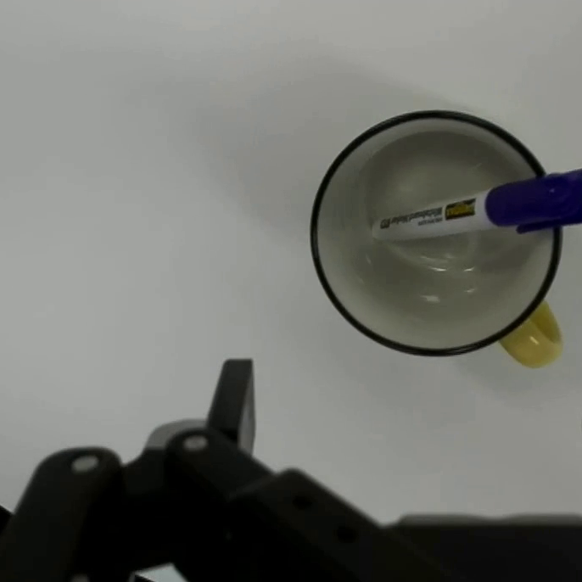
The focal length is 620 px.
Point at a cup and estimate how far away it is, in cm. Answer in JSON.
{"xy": [442, 295], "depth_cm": 31.3}
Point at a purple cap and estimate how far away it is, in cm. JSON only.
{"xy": [544, 202], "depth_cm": 20.9}
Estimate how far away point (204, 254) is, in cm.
37.5
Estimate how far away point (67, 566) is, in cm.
8.5
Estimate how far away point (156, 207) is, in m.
0.373
